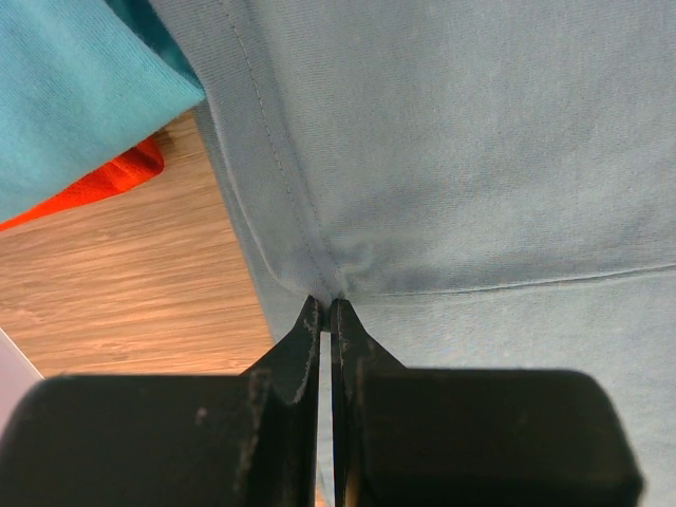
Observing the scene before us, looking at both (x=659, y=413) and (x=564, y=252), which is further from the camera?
(x=659, y=413)

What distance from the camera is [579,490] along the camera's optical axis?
2.9 cm

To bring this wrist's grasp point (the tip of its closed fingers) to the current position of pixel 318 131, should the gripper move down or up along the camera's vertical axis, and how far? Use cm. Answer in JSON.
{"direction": "up", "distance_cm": 5.6}

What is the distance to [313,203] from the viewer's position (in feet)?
0.456

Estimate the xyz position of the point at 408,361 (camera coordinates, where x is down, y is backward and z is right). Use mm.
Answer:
(43, -169, 28)

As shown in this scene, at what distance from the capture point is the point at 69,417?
32 millimetres

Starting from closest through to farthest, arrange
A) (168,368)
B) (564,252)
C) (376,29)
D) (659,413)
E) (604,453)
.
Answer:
1. (604,453)
2. (376,29)
3. (564,252)
4. (659,413)
5. (168,368)

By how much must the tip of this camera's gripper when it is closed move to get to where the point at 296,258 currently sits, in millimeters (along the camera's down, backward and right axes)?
(-17, 2, -12)

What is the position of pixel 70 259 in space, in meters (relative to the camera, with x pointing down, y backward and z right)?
(0.001, -0.172, -0.113)

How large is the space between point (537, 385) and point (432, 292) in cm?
11.6

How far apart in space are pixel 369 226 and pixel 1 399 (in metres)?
0.249

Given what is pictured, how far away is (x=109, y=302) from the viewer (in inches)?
7.17

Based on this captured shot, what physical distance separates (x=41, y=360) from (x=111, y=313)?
0.215 feet

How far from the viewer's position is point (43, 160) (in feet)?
0.333

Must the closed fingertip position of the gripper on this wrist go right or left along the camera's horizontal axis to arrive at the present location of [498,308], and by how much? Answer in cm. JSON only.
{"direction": "right", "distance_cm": 6.1}

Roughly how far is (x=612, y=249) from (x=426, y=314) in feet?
0.209

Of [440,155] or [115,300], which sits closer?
[440,155]

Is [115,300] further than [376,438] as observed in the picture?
Yes

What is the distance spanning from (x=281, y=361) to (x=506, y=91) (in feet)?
0.301

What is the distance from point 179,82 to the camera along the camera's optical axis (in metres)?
0.096

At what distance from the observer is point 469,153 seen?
0.122m

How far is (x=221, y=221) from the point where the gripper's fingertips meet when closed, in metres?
0.050

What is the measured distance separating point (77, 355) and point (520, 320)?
0.678ft

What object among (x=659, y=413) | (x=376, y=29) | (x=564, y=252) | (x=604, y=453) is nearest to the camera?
(x=604, y=453)

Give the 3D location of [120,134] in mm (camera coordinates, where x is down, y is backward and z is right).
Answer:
(-30, -101, -54)

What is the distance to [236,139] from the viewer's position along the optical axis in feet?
0.405

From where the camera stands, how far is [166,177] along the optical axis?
14.5 centimetres
